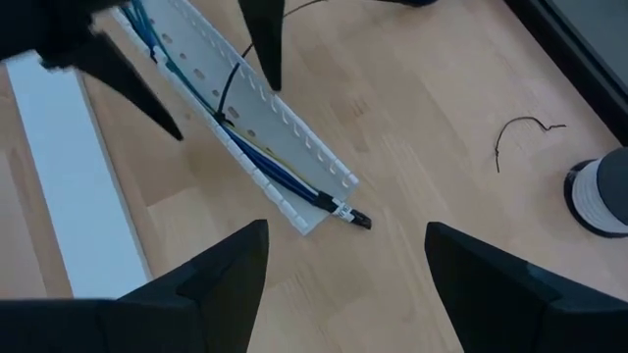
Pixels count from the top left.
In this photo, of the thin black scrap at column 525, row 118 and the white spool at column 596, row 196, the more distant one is the thin black scrap.
